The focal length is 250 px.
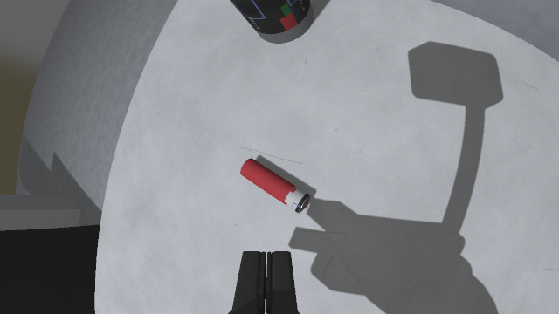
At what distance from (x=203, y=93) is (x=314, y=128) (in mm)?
104

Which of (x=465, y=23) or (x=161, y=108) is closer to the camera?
(x=465, y=23)

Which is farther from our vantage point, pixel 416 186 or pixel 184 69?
pixel 184 69

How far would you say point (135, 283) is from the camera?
21.9 centimetres

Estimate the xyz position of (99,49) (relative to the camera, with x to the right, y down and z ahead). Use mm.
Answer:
(-1436, -859, 1458)

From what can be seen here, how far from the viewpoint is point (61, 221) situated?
3.840ft

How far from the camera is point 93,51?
1.493 meters

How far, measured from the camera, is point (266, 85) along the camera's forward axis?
0.184m

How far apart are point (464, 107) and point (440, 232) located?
86mm

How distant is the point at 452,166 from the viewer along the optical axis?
13.3 centimetres

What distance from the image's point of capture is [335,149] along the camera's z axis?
0.162 meters

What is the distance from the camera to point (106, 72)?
1.341 metres

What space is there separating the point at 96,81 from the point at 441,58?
197.3cm

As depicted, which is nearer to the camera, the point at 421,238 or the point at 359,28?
the point at 421,238

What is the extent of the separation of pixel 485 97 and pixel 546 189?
0.284 ft

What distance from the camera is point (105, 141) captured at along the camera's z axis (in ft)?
4.084

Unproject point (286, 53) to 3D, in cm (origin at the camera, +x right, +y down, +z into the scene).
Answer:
(0.5, -8.1, 18.1)
